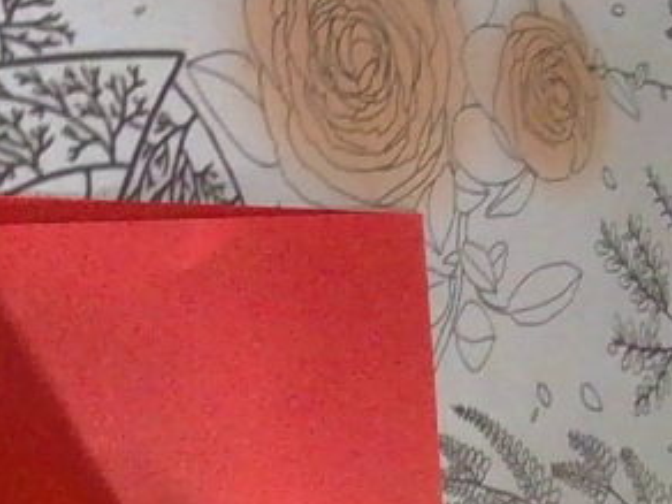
Question: Need the farther of point <224, 118> and the red paper seen at <37, 399> from the camera.
Answer: point <224, 118>

Question: Which has the larger distance to the camera, point <394, 321> or point <79, 436>?
Answer: point <394, 321>

Question: Looking at this photo, what's the depth of point <166, 169>? I need it in cm. Number only.
Answer: 10

Question: What's the distance to point <67, 433> from the camera position? I need it in cm. Number only.
Answer: 8

Question: Looking at this photo, what's the depth of point <228, 176>? I need it in cm. Number only.
Answer: 10

Question: distance camera point <205, 24>
I need it in cm. Number only.
Answer: 10

